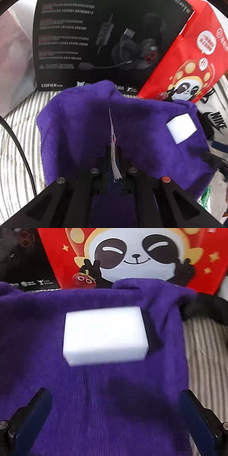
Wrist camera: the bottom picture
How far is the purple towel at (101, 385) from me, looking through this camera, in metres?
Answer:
0.167 m
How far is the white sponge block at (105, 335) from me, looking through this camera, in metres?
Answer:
0.160 m
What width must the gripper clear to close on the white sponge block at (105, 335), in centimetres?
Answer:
5.7 cm
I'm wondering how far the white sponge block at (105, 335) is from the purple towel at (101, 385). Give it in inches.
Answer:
2.0 in
